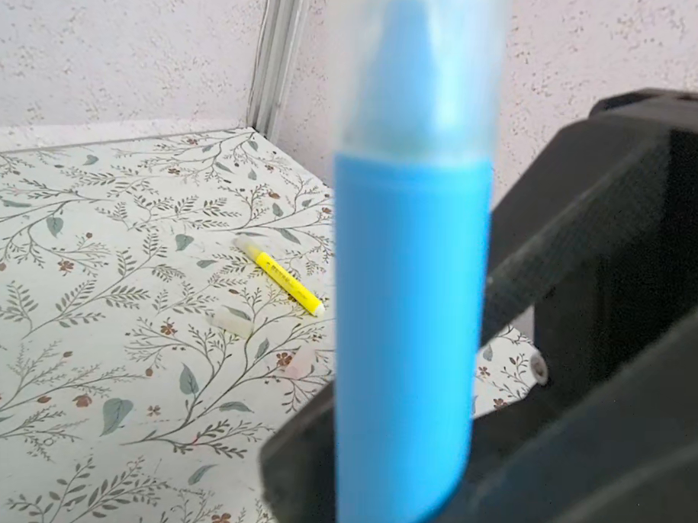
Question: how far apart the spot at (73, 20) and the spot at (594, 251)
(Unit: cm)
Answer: 70.9

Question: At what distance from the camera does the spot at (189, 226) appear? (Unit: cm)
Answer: 61.3

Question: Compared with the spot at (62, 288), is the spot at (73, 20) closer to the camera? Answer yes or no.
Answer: No

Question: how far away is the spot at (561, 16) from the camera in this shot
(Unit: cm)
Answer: 59.3

